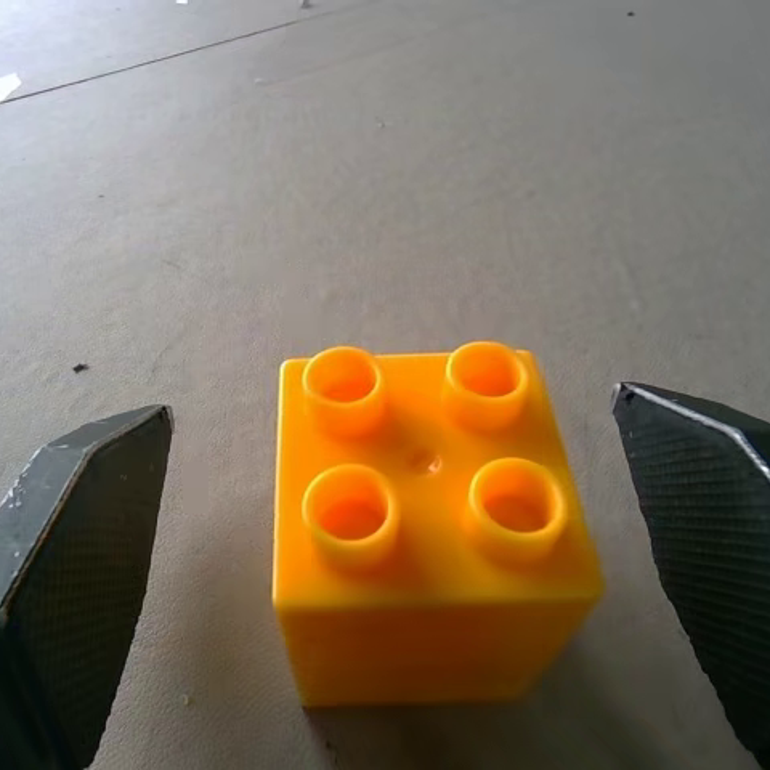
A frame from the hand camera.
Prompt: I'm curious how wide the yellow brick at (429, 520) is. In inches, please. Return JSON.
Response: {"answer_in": 1.4}

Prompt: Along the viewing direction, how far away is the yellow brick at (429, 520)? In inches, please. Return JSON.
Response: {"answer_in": 2.8}

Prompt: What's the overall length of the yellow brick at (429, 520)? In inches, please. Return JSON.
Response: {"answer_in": 1.9}

